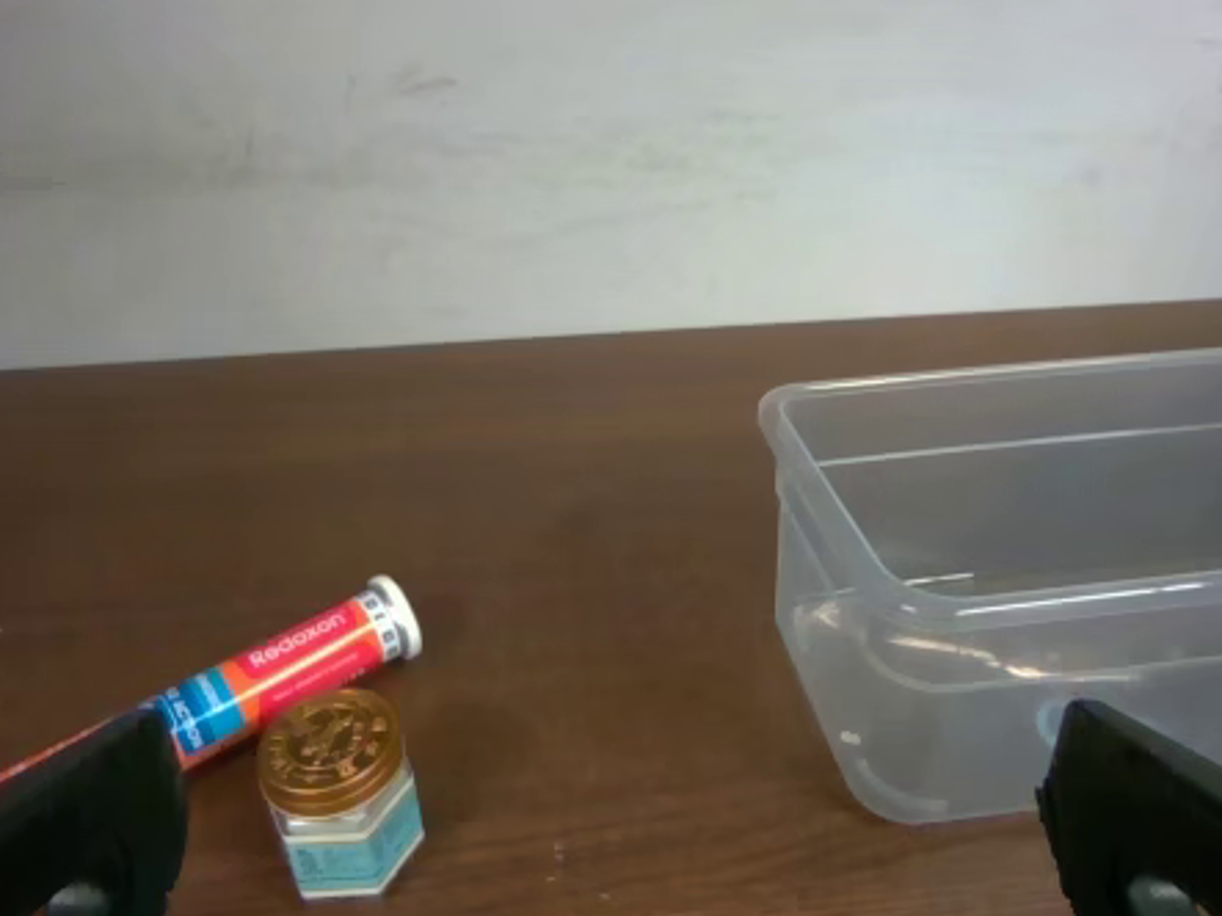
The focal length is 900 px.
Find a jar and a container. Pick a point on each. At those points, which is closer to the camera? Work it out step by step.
Jar: pixel (335, 771), depth ≈ 24.5 cm
Container: pixel (1057, 520), depth ≈ 37.5 cm
Comparison: 24.5 < 37.5
Answer: jar
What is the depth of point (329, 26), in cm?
51.6
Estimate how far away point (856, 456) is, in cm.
34.4
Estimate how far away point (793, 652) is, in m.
0.335
